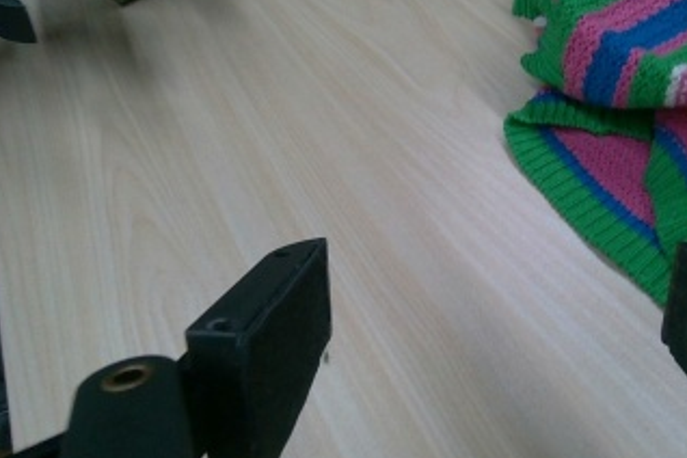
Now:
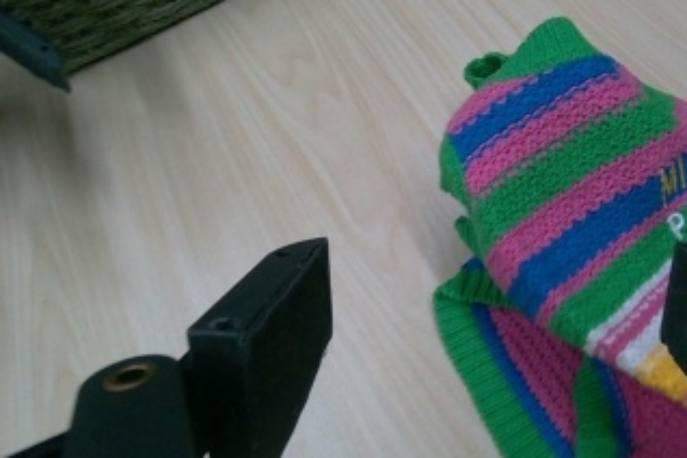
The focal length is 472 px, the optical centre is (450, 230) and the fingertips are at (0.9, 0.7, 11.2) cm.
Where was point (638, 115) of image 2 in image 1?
out of view
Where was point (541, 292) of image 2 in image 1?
[623, 50]
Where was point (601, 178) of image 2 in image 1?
out of view
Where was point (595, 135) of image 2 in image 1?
out of view
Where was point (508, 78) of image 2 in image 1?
out of view
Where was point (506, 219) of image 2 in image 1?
[585, 4]
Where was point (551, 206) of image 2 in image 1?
[619, 4]
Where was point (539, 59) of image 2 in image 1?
out of view
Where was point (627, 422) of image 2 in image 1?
out of view
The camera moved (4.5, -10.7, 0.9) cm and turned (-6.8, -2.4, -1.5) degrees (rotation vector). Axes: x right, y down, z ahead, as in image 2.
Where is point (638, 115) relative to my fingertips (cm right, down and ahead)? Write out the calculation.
Match in image 1: out of view, so can't triangulate
Depth by eye ≈ 17.4 cm
Right of the camera = (x − centre x) × depth ÷ focal length = (638 − 450) × 17.4 ÷ 472 = 6.9 cm
Down from the camera = (y − centre y) × depth ÷ focal length = (115 − 230) × 17.4 ÷ 472 = -4.2 cm
From the fingertips = (right, down, depth) − fingertips = (6.9, -4.2, 17.4) − (0.9, 0.7, 11.2) = (6.0, -4.9, 6.2) cm
Between the fingers? no
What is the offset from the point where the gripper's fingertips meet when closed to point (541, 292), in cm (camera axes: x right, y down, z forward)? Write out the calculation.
Match in image 1: (623, 50)
Lens distortion: small
Without the rotation = (623, 50) rotated by (6.8, 2.4, 1.5) degrees = (662, -16)
Parallax in y = -16 − 292 = -308 px
Pixels from centre = -16 − 230 = -246 px
Depth = (focal length × move down − pixels from centre × move ahead) ÷ parallax = (472 × (-10.7) − (-246) × 0.9) ÷ (-308) = (-5050.4 − (-221.4)) ÷ (-308) = -4829 ÷ (-308) = 15.7 cm
Right of the camera = (x − centre x) × depth ÷ focal length = (541 − 450) × 15.7 ÷ 472 = 3.0 cm
Down from the camera = (y − centre y) × depth ÷ focal length = (292 − 230) × 15.7 ÷ 472 = 2.1 cm
From the fingertips = (right, down, depth) − fingertips = (3.0, 2.1, 15.7) − (0.9, 0.7, 11.2) = (2.1, 1.4, 4.5) cm
Between the fingers? no
